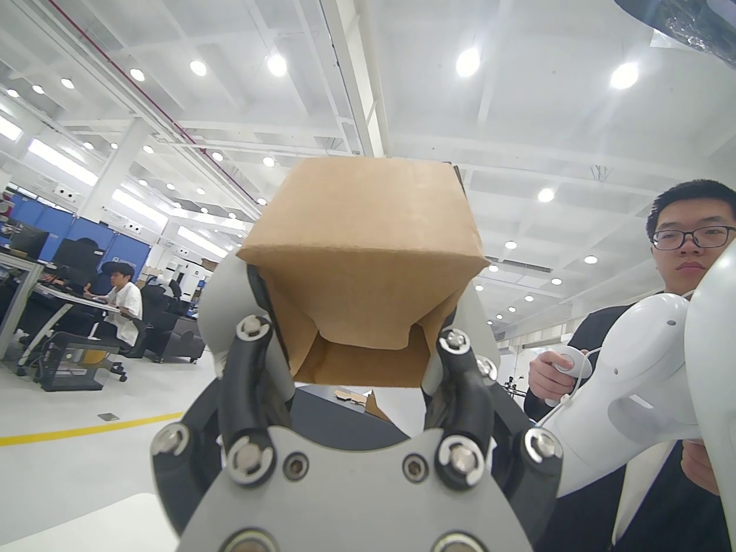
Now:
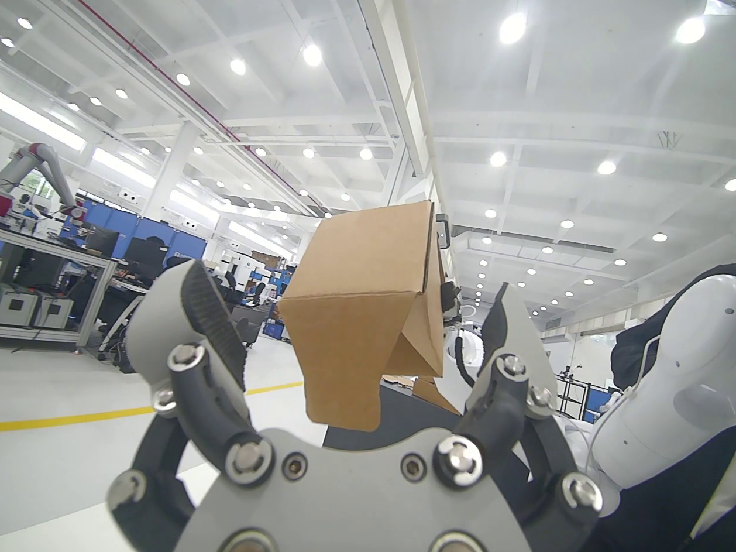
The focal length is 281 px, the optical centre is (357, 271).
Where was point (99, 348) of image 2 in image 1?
[19, 361]
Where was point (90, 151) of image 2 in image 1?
[26, 142]
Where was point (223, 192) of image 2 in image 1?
[174, 195]
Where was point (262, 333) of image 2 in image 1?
[207, 348]
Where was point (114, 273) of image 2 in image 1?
[40, 277]
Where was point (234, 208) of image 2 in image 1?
[184, 213]
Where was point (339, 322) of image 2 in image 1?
moved
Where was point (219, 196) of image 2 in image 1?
[169, 199]
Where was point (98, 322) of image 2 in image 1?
[19, 333]
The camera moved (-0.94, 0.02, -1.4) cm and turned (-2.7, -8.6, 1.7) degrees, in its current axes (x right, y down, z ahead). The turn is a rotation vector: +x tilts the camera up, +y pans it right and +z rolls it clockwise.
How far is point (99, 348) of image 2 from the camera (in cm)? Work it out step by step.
Same point in image 1: (19, 361)
Lens distortion: too large to triangulate
Depth ≈ 248.9 cm
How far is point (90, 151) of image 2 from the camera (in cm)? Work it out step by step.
Same point in image 1: (26, 142)
Lens distortion: too large to triangulate
Depth ≈ 567.3 cm
